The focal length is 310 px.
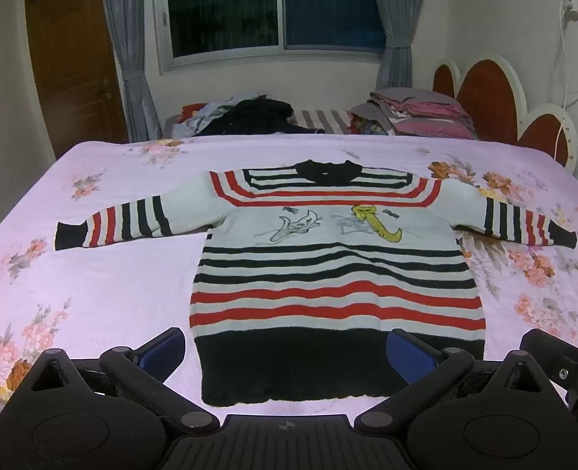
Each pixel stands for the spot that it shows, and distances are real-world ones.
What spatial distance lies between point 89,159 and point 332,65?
1.773 metres

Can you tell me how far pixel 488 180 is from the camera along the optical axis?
2.257 feet

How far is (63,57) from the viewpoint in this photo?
163.4cm

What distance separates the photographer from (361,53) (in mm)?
1913

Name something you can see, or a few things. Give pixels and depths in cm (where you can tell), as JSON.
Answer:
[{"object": "small striped sweater", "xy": [328, 260], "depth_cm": 45.9}, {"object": "wooden door", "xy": [78, 63], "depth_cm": 169.7}, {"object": "pink flowered sheet", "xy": [102, 294], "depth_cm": 41.6}, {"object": "curtained window", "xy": [274, 14]}]

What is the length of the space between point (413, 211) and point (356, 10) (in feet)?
6.477

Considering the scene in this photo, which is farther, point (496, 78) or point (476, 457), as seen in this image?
point (496, 78)

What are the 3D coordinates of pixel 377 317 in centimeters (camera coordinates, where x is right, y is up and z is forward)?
(11.5, -10.5, 37.4)

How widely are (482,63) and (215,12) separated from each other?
1.768 metres

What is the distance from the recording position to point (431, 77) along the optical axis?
6.401 feet

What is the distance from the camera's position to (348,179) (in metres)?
0.673

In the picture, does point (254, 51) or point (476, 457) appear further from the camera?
point (254, 51)

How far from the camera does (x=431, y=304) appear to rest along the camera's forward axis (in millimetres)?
392

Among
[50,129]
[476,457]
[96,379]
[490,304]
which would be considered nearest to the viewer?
[476,457]

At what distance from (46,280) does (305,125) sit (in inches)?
65.93

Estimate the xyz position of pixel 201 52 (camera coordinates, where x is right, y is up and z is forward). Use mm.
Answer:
(-630, 1343, 1895)

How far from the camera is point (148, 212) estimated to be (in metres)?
0.582

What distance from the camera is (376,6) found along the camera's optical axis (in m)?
1.701
